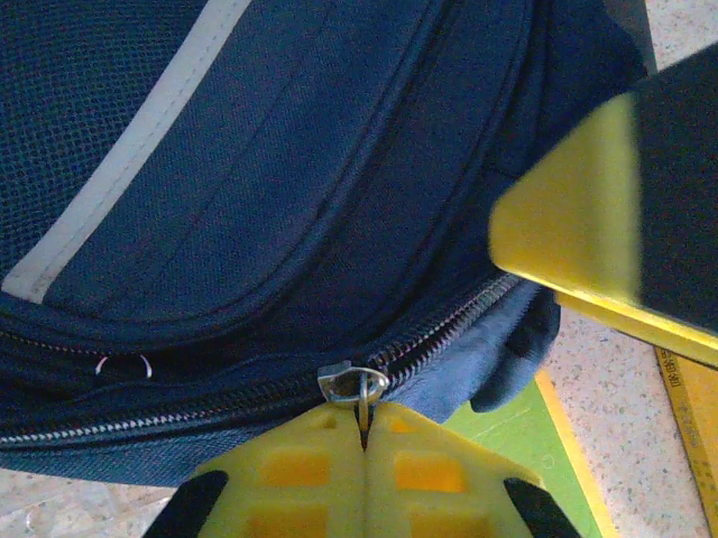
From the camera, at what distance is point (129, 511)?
172 mm

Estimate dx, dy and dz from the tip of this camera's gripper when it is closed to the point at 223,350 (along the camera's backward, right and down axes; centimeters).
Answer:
(-3.2, -4.0, -1.1)

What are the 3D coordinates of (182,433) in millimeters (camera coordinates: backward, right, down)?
(-101, -41, 39)

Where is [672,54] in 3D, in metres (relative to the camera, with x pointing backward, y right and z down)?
(-0.301, 0.218, -0.149)

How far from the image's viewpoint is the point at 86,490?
17.0 cm

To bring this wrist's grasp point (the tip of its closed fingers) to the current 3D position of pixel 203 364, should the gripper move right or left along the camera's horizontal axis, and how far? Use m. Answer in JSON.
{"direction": "left", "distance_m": 0.045}

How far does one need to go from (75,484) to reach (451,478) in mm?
168

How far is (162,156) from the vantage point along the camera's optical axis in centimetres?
12.7

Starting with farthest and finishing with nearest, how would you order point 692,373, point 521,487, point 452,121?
point 692,373
point 452,121
point 521,487

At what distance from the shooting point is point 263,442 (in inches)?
2.85

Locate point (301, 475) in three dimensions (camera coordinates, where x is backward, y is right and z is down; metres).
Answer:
(-0.072, -0.010, 0.034)

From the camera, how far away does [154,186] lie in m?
0.125

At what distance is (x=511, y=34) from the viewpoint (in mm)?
182

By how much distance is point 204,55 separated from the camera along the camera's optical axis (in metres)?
0.135

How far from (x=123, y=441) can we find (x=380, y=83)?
0.142m

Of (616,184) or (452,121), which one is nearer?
(616,184)

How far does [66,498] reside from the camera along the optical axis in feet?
0.550

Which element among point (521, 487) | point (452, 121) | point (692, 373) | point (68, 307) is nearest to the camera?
point (521, 487)

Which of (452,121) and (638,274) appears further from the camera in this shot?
(452,121)

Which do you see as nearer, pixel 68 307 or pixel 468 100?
pixel 68 307

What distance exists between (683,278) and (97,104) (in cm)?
14.4

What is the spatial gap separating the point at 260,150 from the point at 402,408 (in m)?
0.092

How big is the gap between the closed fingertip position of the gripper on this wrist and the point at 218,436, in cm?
3.6

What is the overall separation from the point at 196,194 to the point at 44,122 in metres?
0.043

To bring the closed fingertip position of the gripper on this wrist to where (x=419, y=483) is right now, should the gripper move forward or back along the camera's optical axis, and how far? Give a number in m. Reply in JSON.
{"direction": "back", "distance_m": 0.021}

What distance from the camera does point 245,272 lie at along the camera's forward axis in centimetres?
12.7
